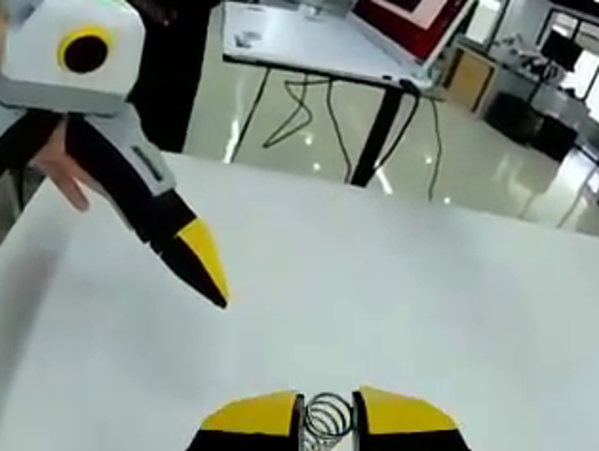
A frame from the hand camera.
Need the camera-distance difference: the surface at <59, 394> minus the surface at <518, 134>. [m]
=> about -3.997m
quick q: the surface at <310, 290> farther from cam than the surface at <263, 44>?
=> no
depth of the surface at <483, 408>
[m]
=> about 0.278m
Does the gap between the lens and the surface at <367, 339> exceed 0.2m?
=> yes
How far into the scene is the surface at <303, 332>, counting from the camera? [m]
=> about 0.305m
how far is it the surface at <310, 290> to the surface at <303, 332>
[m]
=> about 0.049m
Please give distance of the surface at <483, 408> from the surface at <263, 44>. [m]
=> about 0.445m
